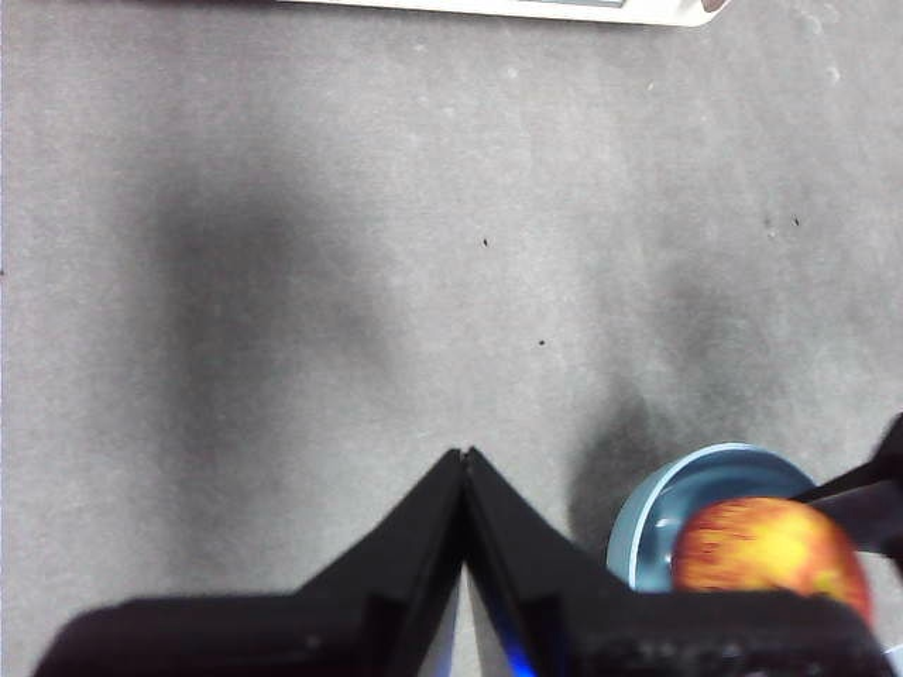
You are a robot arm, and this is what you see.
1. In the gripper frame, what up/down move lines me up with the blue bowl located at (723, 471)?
Down: 9.7 cm.
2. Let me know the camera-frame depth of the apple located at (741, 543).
23.6 cm.
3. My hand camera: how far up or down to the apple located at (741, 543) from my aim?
Down: 8.2 cm.
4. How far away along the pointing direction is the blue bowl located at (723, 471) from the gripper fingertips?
16.3 cm.
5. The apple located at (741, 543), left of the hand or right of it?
Right.
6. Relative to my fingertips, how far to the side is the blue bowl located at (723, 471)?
Right: 12.4 cm.
